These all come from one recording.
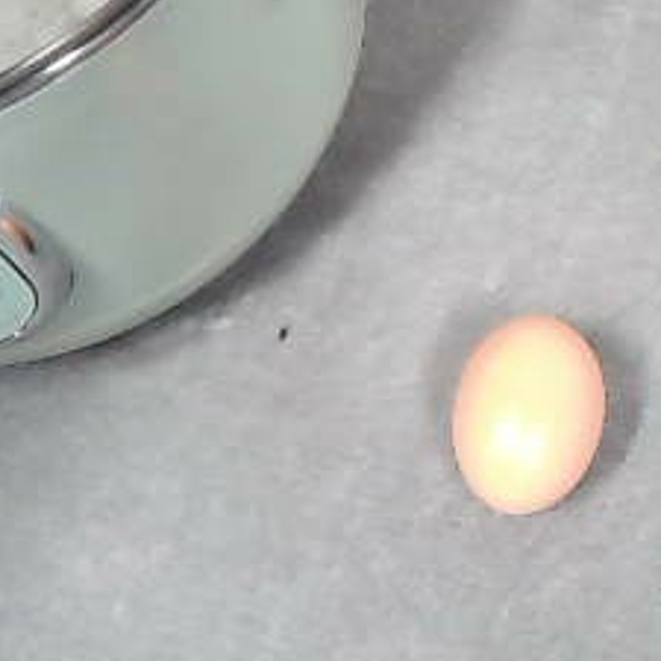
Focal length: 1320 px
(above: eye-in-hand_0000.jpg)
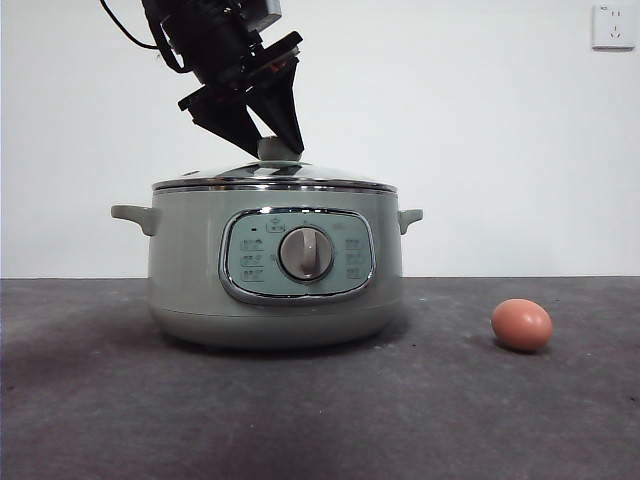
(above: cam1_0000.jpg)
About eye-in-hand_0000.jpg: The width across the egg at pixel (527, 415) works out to 0.044 metres.
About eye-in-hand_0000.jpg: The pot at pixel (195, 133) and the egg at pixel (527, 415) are 0.120 metres apart.
